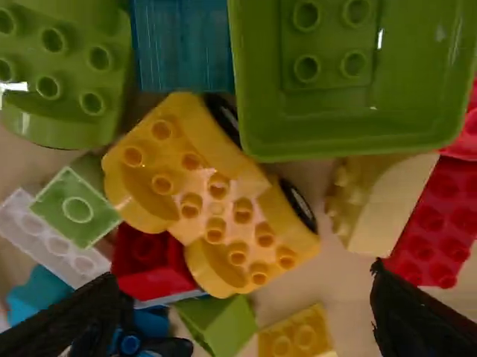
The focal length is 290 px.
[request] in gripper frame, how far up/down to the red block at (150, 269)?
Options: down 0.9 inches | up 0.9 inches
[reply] down 0.9 inches
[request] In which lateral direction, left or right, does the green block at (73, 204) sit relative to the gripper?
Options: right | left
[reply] left
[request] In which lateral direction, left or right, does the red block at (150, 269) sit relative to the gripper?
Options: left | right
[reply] left
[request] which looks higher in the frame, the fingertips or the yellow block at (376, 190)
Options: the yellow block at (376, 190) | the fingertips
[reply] the yellow block at (376, 190)
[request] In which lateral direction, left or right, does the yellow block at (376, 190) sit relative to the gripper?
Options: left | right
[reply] right
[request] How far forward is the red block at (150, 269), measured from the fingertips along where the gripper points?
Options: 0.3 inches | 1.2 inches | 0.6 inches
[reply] 1.2 inches
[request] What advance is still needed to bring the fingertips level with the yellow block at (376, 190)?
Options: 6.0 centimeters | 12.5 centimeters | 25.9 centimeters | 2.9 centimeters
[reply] 2.9 centimeters
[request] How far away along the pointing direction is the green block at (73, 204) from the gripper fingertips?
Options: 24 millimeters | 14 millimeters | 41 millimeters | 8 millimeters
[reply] 41 millimeters
